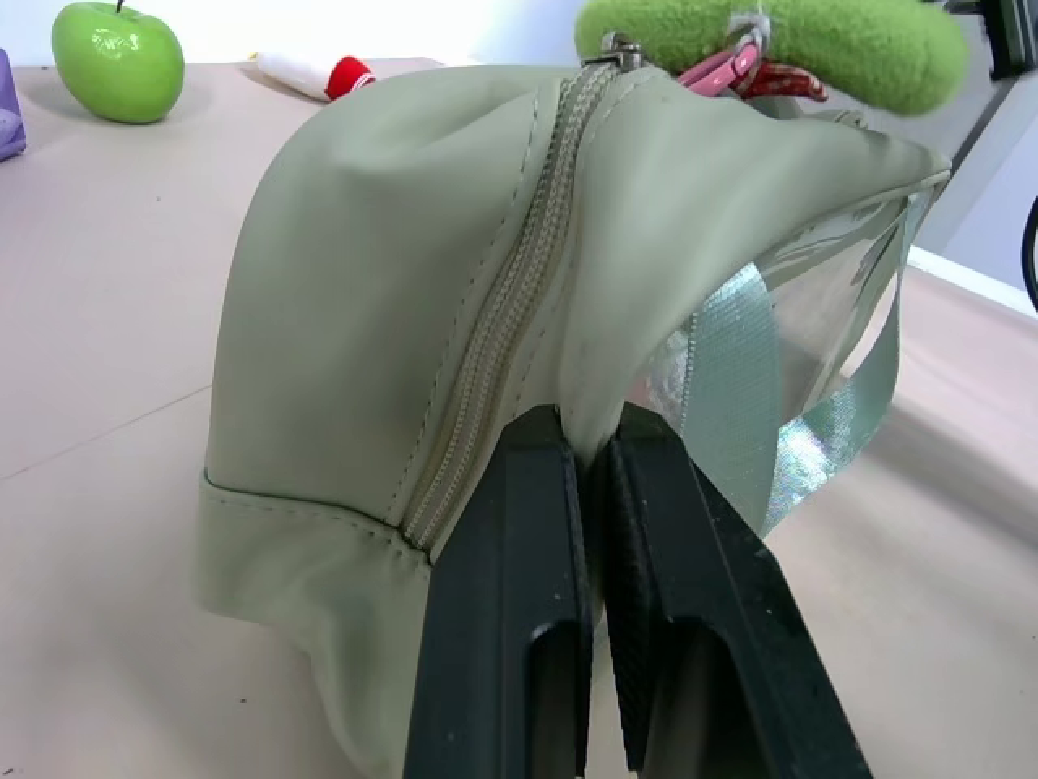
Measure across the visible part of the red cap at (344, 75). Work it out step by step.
Real span ≈ 3.9 cm
Opposite edges: (327, 84), (366, 66)
Apparent span = √((366 - 327)² + (84 - 66)²) = 43 px
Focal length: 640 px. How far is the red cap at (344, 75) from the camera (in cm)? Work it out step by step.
Depth = focal length × real span / apparent span = 640 × 3.9 / 43 = 58.0 cm
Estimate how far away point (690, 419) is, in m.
0.111
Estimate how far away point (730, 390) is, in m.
0.112
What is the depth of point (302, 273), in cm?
10.9
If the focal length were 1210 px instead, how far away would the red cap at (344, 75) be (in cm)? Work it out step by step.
Depth = focal length × real span / apparent span = 1210 × 3.9 / 43 = 109.7 cm
